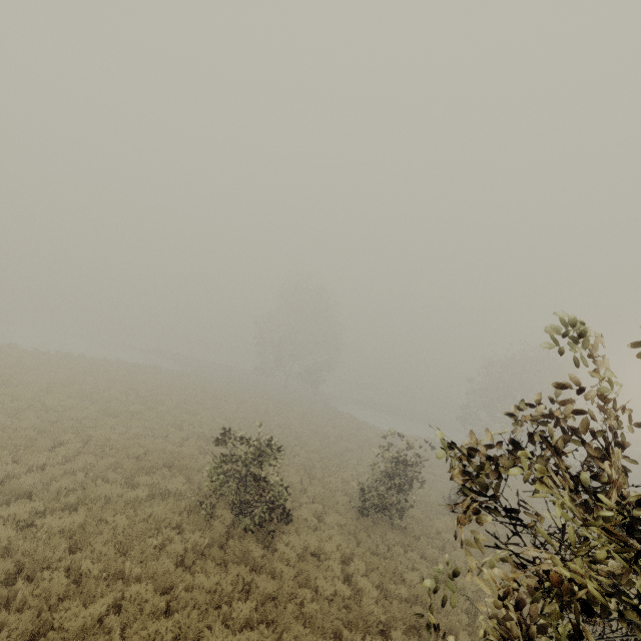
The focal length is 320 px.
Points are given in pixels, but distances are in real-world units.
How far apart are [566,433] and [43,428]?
55.7ft

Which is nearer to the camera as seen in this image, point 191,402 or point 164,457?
point 164,457

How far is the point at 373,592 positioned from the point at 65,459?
441 inches

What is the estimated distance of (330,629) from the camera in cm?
729

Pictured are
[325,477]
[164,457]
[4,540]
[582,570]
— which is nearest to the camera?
[582,570]

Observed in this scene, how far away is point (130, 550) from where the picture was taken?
7.86m

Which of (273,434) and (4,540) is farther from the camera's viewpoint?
(273,434)

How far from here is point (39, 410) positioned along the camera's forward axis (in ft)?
47.8

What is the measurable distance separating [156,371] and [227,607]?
30.7 meters

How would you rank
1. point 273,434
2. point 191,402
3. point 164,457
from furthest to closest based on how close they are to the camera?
1. point 191,402
2. point 273,434
3. point 164,457

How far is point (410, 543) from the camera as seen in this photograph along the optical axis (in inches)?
495

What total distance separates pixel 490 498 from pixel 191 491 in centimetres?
1093

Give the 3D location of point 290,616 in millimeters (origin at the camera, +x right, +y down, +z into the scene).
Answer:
(-650, 6515, 7055)

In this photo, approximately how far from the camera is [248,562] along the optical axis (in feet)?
29.2

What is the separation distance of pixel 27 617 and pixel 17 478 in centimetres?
575

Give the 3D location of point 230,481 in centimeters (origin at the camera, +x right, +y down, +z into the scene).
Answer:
(-291, 522, 1041)

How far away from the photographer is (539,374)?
33.3m

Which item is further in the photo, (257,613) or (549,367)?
(549,367)

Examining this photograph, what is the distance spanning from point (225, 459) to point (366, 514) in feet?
24.5
